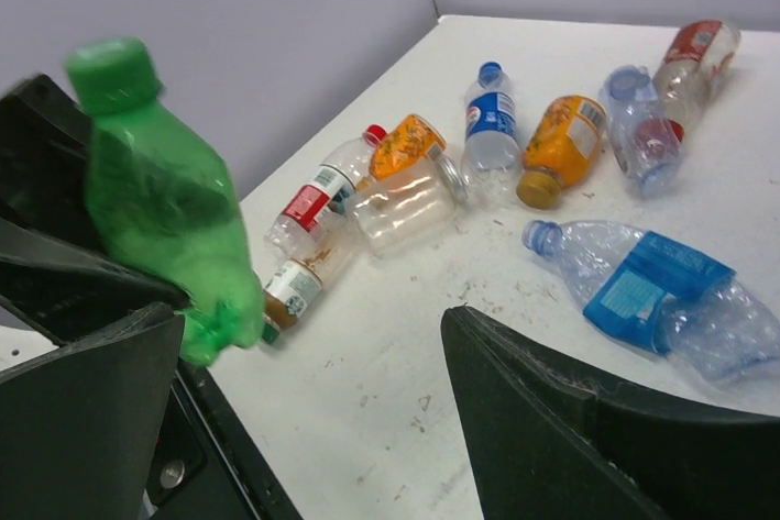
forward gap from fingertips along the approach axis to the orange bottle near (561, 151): 0.304m
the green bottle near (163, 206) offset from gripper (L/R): left 0.061m
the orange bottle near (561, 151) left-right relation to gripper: right
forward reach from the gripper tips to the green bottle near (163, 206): 0.058m
